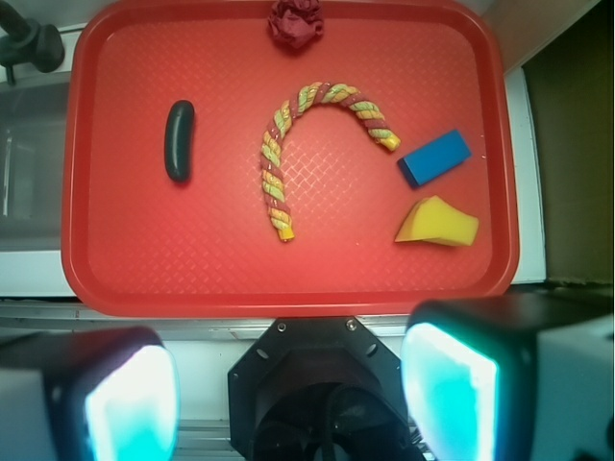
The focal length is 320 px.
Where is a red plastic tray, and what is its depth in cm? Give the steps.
Position in the image: (97, 279)
Opposite edges: (65, 158), (511, 158)
Size in pixels = 511 - 65 = 446 px
True size ≈ 41.5 cm
Distance from the camera = focal length × true size / size in pixels = 320 × 41.5 / 446 = 29.8 cm
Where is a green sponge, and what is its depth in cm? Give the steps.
Position in the image: (437, 224)
Opposite edges: (406, 218), (479, 223)
Size in pixels = √((479 - 406)² + (223 - 218)²) = 73 px
True size ≈ 6.4 cm
Distance from the camera = focal length × true size / size in pixels = 320 × 6.4 / 73 = 28.1 cm
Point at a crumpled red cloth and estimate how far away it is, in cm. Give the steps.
Position in the image: (295, 23)
Opposite edges: (270, 24), (323, 24)
Size in pixels = 323 - 270 = 53 px
True size ≈ 4.8 cm
Distance from the camera = focal length × true size / size in pixels = 320 × 4.8 / 53 = 29.0 cm
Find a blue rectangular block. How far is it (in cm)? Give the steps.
Position in the image: (434, 158)
Opposite edges: (427, 144), (443, 174)
Size in pixels = √((443 - 427)² + (174 - 144)²) = 34 px
True size ≈ 3.1 cm
Distance from the camera = focal length × true size / size in pixels = 320 × 3.1 / 34 = 29.2 cm
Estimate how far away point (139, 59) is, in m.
0.30
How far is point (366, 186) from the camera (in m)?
0.29
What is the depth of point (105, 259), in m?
0.29
